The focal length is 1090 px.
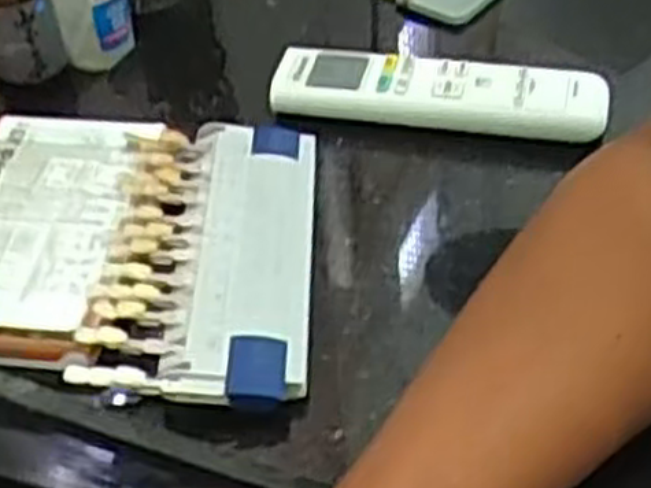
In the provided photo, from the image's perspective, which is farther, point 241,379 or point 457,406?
point 241,379

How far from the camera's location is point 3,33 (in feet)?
2.080

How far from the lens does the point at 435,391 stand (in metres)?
0.386

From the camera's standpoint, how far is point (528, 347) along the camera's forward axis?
392mm

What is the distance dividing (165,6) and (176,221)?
27.6cm

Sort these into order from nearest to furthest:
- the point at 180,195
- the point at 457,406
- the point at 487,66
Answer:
1. the point at 457,406
2. the point at 180,195
3. the point at 487,66

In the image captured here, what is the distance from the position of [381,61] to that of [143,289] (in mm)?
201

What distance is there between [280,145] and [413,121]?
0.079 meters

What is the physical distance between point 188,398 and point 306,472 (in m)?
0.057

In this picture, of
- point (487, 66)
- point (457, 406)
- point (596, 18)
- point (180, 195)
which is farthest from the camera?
point (596, 18)

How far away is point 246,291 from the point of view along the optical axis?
0.479 metres

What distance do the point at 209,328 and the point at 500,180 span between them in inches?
7.27

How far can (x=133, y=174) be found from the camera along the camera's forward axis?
527 mm

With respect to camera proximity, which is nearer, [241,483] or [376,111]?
[241,483]

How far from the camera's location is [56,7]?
64.7 cm

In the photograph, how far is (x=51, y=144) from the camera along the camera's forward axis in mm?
558

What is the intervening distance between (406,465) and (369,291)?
0.141 meters

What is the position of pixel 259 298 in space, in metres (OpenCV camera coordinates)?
(-0.029, 0.024, 0.476)

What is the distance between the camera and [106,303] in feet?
1.531

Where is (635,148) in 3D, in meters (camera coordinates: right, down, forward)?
(0.122, -0.038, 0.420)

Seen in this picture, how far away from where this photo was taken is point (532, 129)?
57.1cm

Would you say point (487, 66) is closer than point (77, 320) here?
No

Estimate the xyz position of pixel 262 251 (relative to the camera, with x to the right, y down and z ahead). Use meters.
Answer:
(-0.029, 0.004, 0.502)
